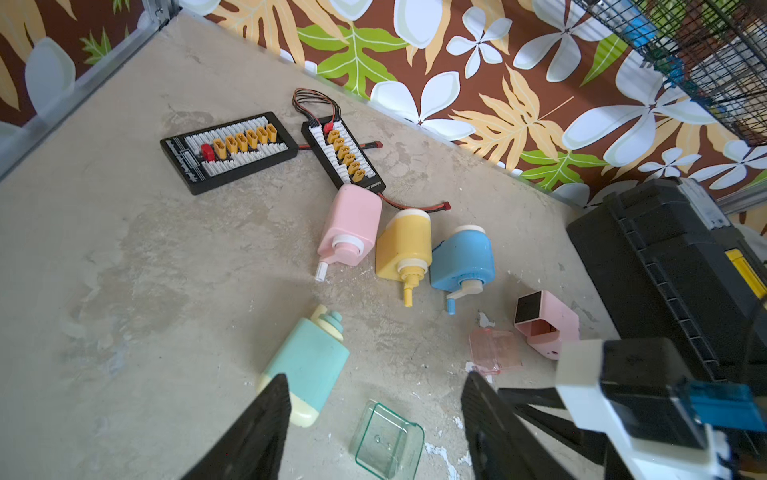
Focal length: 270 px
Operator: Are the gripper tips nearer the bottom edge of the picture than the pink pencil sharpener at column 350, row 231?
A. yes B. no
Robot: A.
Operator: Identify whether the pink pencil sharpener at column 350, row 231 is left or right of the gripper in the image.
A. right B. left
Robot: B.
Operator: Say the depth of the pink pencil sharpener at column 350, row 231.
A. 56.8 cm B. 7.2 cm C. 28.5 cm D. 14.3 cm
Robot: C.
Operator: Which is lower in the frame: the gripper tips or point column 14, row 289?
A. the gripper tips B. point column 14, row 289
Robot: A.
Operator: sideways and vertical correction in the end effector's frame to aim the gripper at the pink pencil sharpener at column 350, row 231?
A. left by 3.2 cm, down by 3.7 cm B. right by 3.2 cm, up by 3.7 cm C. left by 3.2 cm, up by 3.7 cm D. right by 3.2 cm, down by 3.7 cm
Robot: A.
